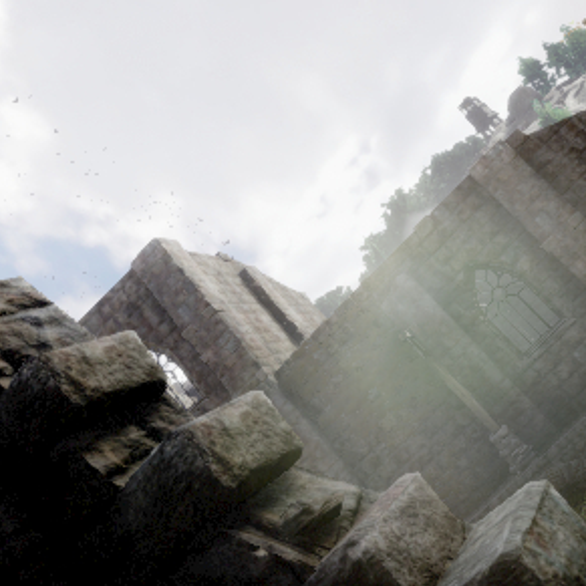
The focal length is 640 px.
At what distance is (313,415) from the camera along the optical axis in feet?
65.4

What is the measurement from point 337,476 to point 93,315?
1000 centimetres

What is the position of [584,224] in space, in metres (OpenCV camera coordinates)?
(8.11, -1.88, 16.80)

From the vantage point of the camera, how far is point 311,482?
12.4ft

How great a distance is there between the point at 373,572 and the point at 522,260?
53.5ft

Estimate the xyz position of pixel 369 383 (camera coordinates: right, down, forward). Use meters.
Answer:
(2.38, 2.72, 19.25)

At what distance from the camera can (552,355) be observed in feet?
56.9

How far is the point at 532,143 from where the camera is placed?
1774 centimetres

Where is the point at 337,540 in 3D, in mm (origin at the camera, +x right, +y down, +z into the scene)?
(241, 1241, 3268)

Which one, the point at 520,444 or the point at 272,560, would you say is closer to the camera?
the point at 272,560

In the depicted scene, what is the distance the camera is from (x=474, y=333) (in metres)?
18.2

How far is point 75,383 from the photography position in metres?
3.88

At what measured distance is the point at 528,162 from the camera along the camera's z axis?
17.8 metres

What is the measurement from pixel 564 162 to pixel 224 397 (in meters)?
12.6

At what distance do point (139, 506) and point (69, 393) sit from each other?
0.75 metres

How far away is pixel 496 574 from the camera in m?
2.49

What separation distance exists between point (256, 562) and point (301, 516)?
0.29 m

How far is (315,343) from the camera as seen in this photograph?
19948 millimetres

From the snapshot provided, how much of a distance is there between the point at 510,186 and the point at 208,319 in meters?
10.2
